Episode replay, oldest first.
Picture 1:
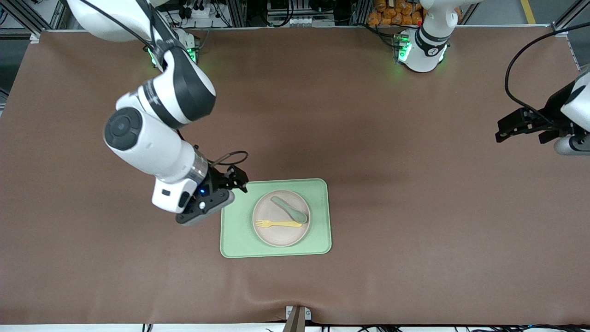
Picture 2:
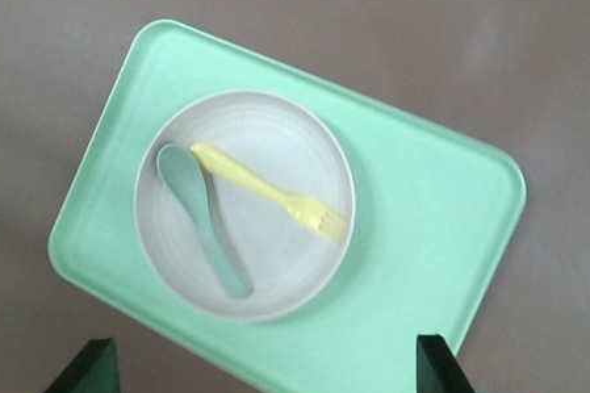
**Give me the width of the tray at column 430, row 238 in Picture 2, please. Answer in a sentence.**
The width across the tray at column 430, row 238 in Picture 2 works out to 37.7 cm.

